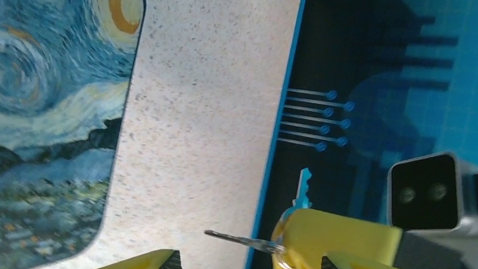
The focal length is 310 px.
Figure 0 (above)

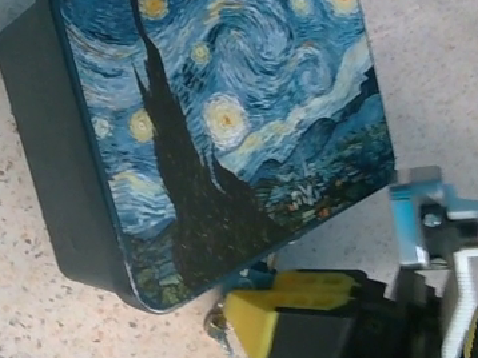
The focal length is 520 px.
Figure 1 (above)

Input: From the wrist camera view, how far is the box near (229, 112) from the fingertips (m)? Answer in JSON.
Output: {"value_m": 0.130}
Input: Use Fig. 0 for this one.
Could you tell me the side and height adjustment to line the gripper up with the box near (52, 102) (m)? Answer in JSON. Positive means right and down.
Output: {"right_m": -0.072, "down_m": -0.037}
